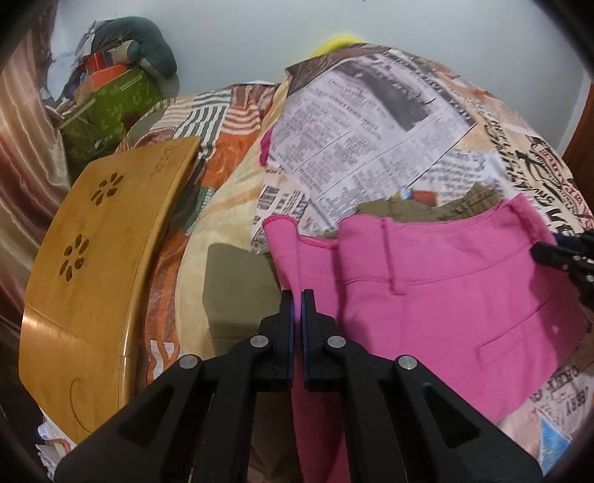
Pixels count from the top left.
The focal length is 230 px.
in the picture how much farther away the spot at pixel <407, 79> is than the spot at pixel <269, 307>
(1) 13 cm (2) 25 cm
1
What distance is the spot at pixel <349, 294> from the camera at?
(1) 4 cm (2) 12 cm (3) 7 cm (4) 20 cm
2
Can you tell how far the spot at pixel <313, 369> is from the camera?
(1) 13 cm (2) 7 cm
2
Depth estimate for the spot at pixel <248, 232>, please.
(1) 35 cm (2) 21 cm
2
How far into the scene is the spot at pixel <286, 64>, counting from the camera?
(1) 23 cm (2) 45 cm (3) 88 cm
3
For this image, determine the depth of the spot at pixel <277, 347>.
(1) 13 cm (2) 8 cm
2
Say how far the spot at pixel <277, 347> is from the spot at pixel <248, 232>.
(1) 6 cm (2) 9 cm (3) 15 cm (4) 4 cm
3
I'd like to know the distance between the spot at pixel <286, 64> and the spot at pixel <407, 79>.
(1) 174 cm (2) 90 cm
2
